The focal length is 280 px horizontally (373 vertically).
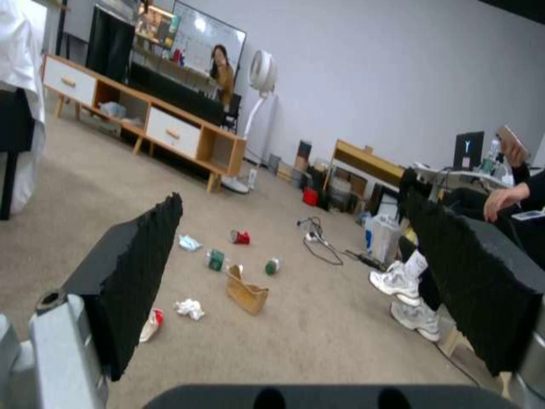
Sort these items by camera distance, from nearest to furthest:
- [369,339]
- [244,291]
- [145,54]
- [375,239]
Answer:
[244,291] < [369,339] < [375,239] < [145,54]

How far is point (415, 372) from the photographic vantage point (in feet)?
3.676

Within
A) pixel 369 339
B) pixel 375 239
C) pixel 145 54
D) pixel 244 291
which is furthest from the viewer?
pixel 145 54

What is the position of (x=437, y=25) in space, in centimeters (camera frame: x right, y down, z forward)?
(275.7, -226.4, 464.0)

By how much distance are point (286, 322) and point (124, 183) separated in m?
1.202

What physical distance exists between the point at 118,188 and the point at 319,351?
4.184 feet

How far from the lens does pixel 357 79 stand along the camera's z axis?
15.854 feet

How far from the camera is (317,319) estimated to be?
1.177m

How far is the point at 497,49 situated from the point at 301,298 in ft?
17.739

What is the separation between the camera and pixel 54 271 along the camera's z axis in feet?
2.656

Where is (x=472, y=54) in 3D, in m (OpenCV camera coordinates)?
(3.340, -1.901, 4.655)

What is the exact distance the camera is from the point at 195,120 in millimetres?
2201

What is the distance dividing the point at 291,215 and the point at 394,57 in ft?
11.191

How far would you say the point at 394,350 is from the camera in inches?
47.97

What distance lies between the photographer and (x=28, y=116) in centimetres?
89.6

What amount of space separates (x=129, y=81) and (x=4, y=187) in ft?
6.110

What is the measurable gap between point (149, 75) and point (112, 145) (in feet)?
1.935

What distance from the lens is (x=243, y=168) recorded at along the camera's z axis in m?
3.946

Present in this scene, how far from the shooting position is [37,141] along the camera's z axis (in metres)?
0.913

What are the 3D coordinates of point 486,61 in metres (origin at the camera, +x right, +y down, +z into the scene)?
(3.575, -1.819, 4.651)

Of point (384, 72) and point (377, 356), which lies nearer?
point (377, 356)

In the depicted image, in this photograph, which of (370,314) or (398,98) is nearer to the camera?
(370,314)

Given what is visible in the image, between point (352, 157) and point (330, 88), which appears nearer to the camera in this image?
point (352, 157)
